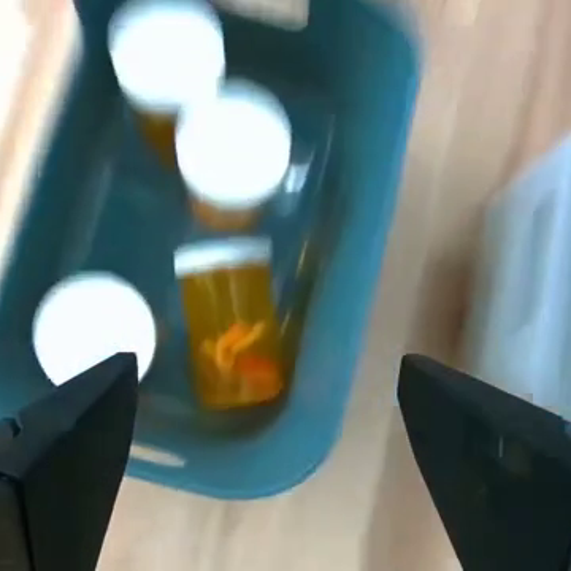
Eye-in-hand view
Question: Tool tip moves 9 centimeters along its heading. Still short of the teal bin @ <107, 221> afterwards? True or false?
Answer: True.

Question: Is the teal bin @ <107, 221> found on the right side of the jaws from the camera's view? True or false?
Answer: False.

